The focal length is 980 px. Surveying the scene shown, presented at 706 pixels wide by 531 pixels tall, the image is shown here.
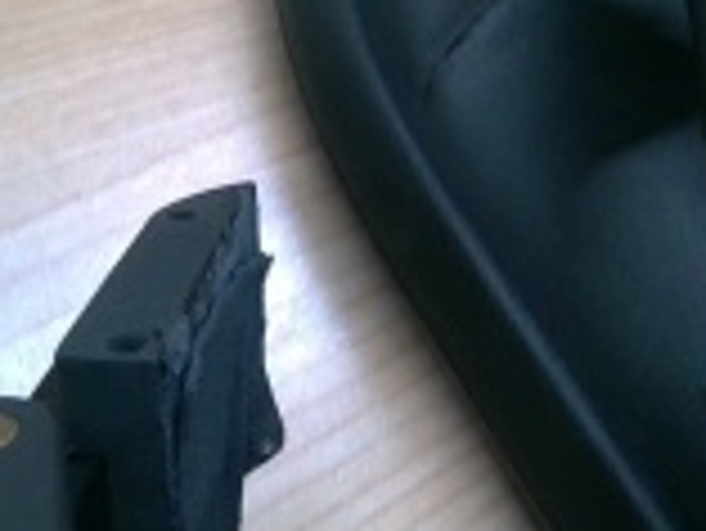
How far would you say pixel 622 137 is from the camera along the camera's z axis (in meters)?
0.180

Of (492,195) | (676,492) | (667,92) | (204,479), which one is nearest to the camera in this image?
(204,479)

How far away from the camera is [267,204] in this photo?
170mm

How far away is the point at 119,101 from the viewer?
16.9 centimetres

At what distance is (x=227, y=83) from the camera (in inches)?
6.96

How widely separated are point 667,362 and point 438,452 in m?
0.040

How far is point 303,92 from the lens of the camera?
0.172 meters

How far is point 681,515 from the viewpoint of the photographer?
14.0 centimetres

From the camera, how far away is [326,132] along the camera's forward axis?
16.9 cm

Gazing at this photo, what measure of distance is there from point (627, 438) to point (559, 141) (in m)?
0.057

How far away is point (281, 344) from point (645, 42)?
0.315 feet

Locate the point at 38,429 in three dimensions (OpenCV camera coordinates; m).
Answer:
(-0.022, 0.012, 0.071)

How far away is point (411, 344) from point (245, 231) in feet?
0.242

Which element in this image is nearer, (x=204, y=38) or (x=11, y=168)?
(x=11, y=168)

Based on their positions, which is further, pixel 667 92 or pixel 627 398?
pixel 667 92

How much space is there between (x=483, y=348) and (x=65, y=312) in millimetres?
65

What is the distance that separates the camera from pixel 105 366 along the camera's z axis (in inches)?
2.88

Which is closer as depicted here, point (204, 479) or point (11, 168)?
point (204, 479)

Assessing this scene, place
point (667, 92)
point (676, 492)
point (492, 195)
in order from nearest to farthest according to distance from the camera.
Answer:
point (676, 492)
point (492, 195)
point (667, 92)

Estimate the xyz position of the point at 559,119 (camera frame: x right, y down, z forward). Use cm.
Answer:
(3.8, -2.7, 17.7)

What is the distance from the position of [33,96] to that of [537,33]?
92 mm

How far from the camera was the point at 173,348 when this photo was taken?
0.076m

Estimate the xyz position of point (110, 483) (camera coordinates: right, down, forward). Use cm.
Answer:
(-1.8, 1.6, 7.5)
